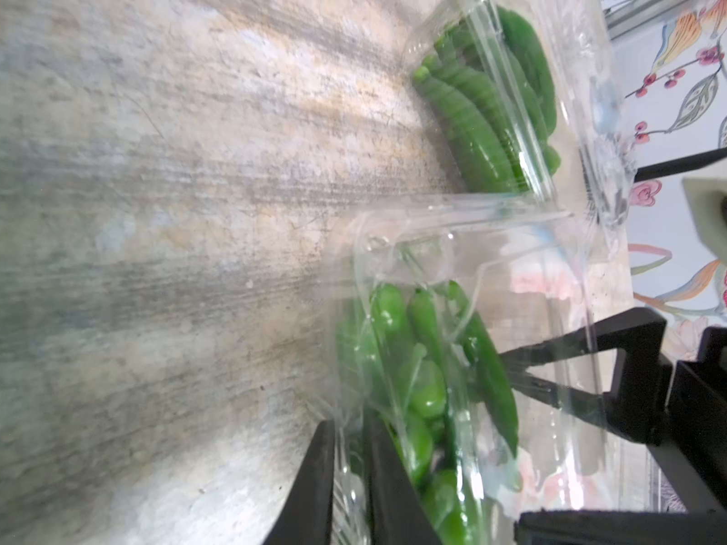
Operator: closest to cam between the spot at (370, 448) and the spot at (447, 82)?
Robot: The spot at (370, 448)
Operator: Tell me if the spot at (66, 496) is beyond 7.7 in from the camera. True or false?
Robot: False
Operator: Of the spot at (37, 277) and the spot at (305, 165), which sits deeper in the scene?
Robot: The spot at (305, 165)
